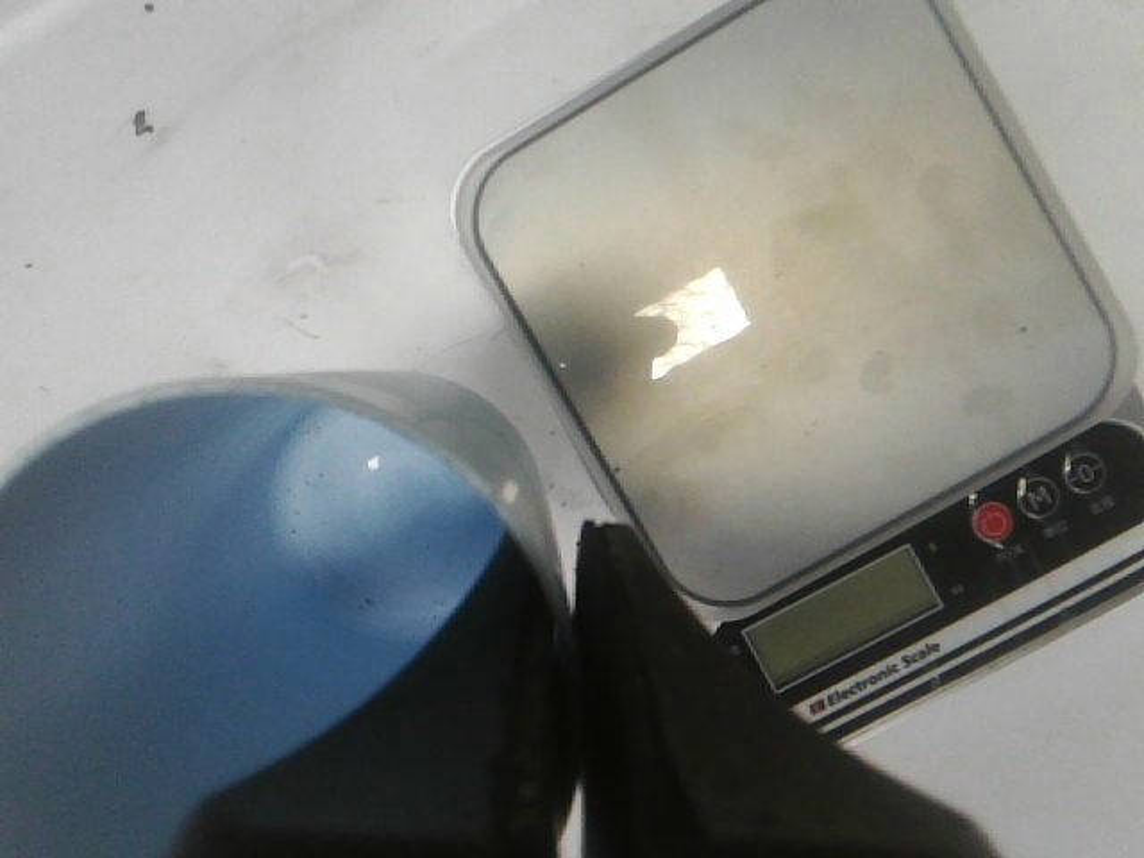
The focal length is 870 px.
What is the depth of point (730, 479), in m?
0.237
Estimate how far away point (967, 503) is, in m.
0.250
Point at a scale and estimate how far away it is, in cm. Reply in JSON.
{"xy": [796, 276], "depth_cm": 23.4}
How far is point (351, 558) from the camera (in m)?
0.193
